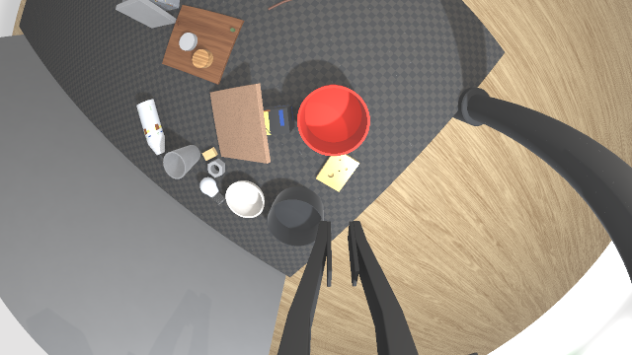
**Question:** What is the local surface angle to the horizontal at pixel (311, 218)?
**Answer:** roughly 0 deg

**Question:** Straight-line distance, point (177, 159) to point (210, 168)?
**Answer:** roughly 9.0 centimeters

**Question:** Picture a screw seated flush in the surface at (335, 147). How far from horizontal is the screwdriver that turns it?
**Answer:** roughly 1 deg

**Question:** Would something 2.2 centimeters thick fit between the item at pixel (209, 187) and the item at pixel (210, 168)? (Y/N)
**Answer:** N

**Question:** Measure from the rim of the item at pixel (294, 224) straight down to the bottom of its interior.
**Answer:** roughly 6.3 centimeters

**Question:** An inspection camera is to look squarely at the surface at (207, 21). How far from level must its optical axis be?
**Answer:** roughly 90 deg

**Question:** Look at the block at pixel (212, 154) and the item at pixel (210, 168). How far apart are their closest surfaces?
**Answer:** roughly 0.8 centimeters

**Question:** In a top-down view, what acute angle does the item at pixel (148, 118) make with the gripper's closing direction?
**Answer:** roughly 79 deg

